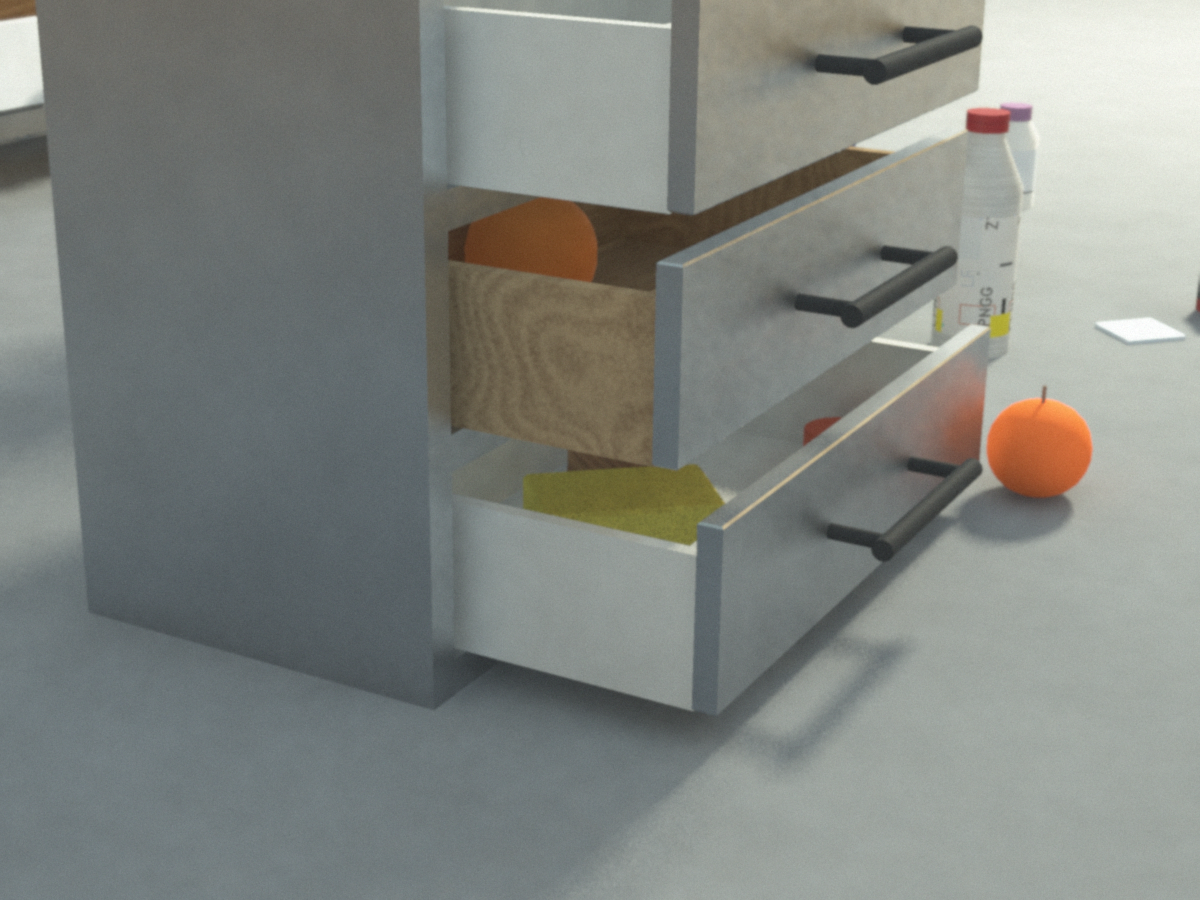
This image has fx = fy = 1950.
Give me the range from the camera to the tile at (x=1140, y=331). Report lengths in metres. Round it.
1.44
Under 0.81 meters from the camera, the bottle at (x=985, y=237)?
no
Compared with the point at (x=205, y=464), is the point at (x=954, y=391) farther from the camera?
yes
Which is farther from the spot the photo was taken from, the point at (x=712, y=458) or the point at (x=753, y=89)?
point at (x=712, y=458)
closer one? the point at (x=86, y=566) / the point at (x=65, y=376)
point at (x=86, y=566)
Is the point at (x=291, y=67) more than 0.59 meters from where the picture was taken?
yes
